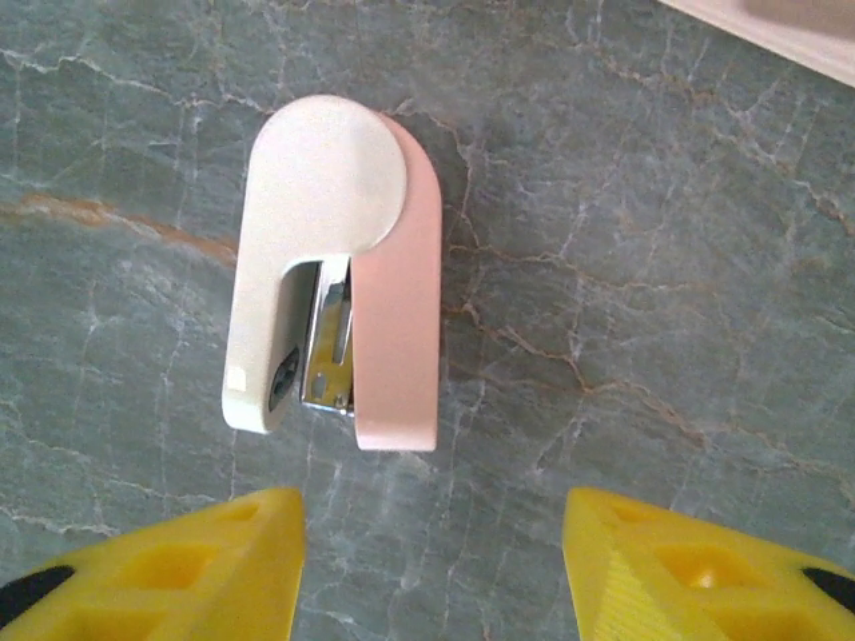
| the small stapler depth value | 9.6 cm. |
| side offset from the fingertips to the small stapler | 1.8 cm left. |
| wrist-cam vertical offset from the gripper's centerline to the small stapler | 3.3 cm up. |
